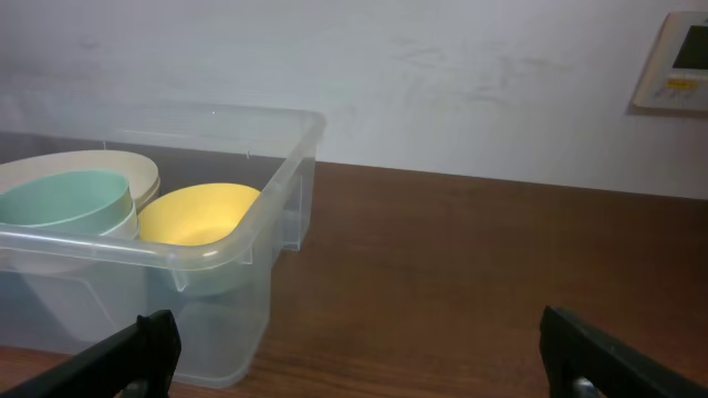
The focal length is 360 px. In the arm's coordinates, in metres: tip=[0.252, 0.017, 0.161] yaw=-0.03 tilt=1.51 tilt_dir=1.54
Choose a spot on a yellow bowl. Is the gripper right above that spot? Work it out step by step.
Yellow bowl: at (195, 215)
Spot straight below the gripper: below the picture
Gap right in the picture ≈ -0.160 m
Gap up in the picture ≈ 0.258 m
Picture right, in the arm's axes = (cos(yaw), sin(yaw)) = (cos(-0.03), sin(-0.03)) = (1.000, -0.030)
Picture up, in the arm's axes = (-sin(yaw), cos(yaw)) = (0.030, 1.000)
Move = gap right × picture right + gap up × picture up = -0.160 × (1.000, -0.030) + 0.258 × (0.030, 1.000) = (-0.152, 0.263) m
New position = tip + move = (0.252, 0.017) + (-0.152, 0.263) = (0.100, 0.280) m
Length of the move = √((-0.152)² + 0.263²) = 0.304 m
Lined up (within 0.02 m)? 0.304 ≥ 0.02, so no
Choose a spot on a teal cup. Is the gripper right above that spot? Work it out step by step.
Teal cup: at (74, 200)
Spot straight below the gripper: below the picture
Gap right in the picture ≈ -0.206 m
Gap up in the picture ≈ 0.168 m
Picture right, in the arm's axes = (cos(yaw), sin(yaw)) = (cos(-0.03), sin(-0.03)) = (1.000, -0.030)
Picture up, in the arm's axes = (-sin(yaw), cos(yaw)) = (0.030, 1.000)
Move = gap right × picture right + gap up × picture up = -0.206 × (1.000, -0.030) + 0.168 × (0.030, 1.000) = (-0.201, 0.174) m
New position = tip + move = (0.252, 0.017) + (-0.201, 0.174) = (0.051, 0.191) m
Length of the move = √((-0.201)² + 0.174²) = 0.266 m
Lined up (within 0.02 m)? 0.266 ≥ 0.02, so no
